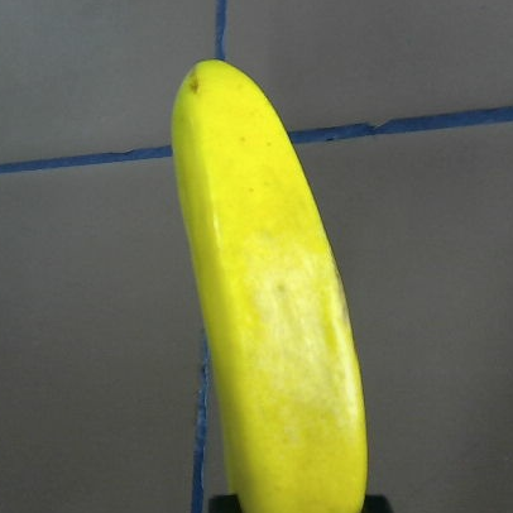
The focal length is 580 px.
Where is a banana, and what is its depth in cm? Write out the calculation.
Location: (287, 380)
Edges: (201, 304), (338, 280)
Apparent size = √((338 - 201)² + (304 - 280)²) = 139 px
True size ≈ 3.3 cm
Depth = focal length × true size / apparent size = 580 × 3.3 / 139 = 13.8 cm
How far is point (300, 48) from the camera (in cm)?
44.8
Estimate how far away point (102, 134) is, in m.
0.53
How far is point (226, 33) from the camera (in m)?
0.48
